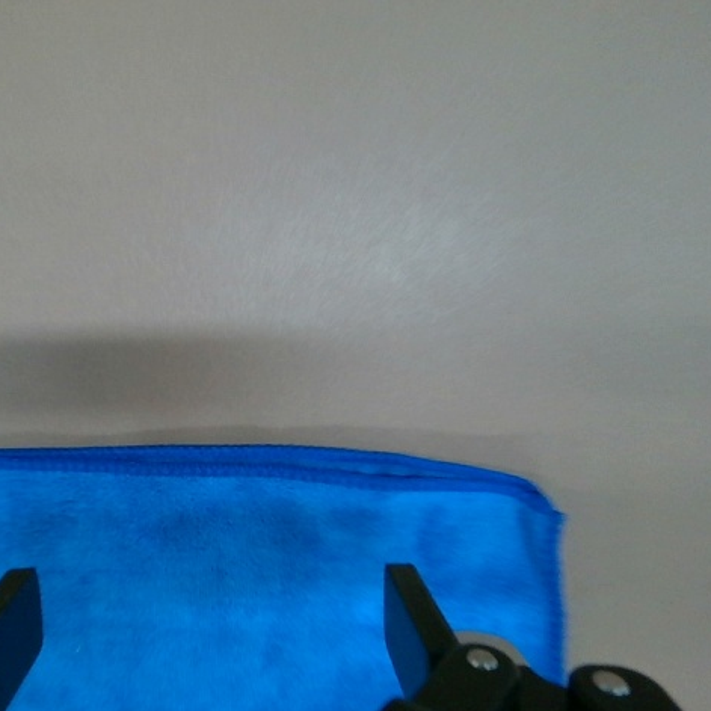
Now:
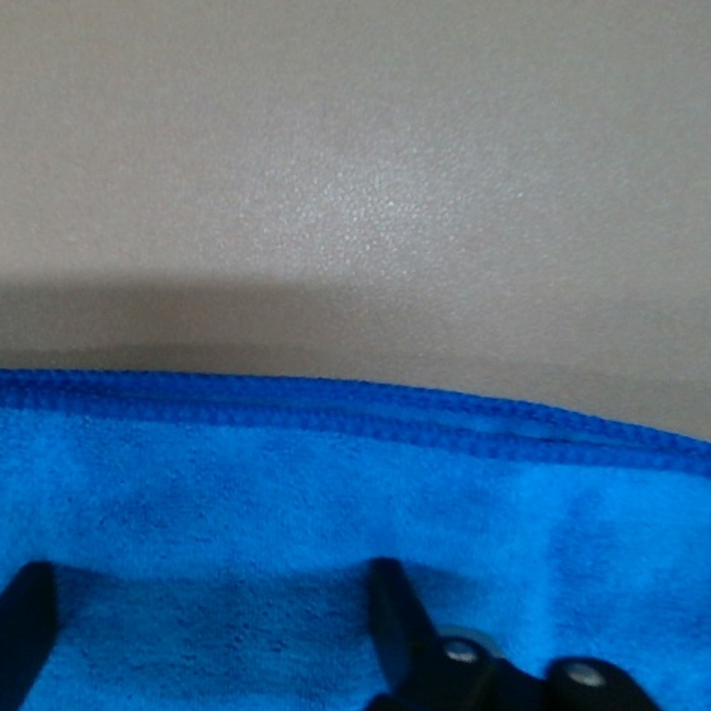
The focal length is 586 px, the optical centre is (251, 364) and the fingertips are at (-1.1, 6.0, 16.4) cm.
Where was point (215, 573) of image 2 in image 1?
[209, 569]
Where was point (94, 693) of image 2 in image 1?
[136, 652]
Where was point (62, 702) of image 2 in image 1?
[115, 659]
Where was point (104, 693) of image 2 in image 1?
[142, 651]
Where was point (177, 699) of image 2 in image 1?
[189, 652]
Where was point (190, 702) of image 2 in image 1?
[197, 654]
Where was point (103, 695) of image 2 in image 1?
[141, 652]
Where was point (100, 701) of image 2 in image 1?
[140, 656]
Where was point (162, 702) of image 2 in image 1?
[179, 655]
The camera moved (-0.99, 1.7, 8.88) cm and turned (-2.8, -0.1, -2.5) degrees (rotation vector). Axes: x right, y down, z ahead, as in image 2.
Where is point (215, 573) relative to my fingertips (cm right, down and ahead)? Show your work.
Same point in image 1: (209, 569)
Lens distortion: small
Corrected for the turn = (209, 569) rotated by (2.8, 0.1, 2.5) degrees = (203, 535)
Disparity in y = 535 − 573 = -38 px
Pixels from centre = 535 − 364 = 171 px
Depth = (focal length × move down − pixels from centre × move ahead) / disparity = (586 × 1.7 − 171 × 8.88) / (-38) = (996.2 − 1518.48) / (-38) = -522.28 / (-38) = 13.7 cm
Right of the camera = (x − centre x) × depth / focal length = (215 − 251) × 13.7 / 586 = -0.8 cm
Down from the camera = (y − centre y) × depth / focal length = (573 − 364) × 13.7 / 586 = 4.9 cm
Offset = (right, down, depth) − fingertips = (-0.8, 4.9, 13.7) − (-1.1, 6.0, 16.4) = (0.3, -1.1, -2.7) cm
Between the fingers? maybe
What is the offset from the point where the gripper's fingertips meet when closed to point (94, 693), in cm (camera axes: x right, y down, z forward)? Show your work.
Same point in image 1: (136, 652)
Lens distortion: small
Corrected for the turn = (136, 652) rotated by (2.8, 0.1, 2.5) degrees = (128, 612)
Disparity in y = 612 − 693 = -81 px
Pixels from centre = 612 − 364 = 248 px
Depth = (focal length × move down − pixels from centre × move ahead) / disparity = (586 × 1.7 − 248 × 8.88) / (-81) = (996.2 − 2202.24) / (-81) = -1206.04 / (-81) = 14.9 cm
Right of the camera = (x − centre x) × depth / focal length = (94 − 251) × 14.9 / 586 = -4.0 cm
Down from the camera = (y − centre y) × depth / focal length = (693 − 364) × 14.9 / 586 = 8.4 cm
Offset = (right, down, depth) − fingertips = (-4.0, 8.4, 14.9) − (-1.1, 6.0, 16.4) = (-2.9, 2.4, -1.5) cm
Between the fingers? no
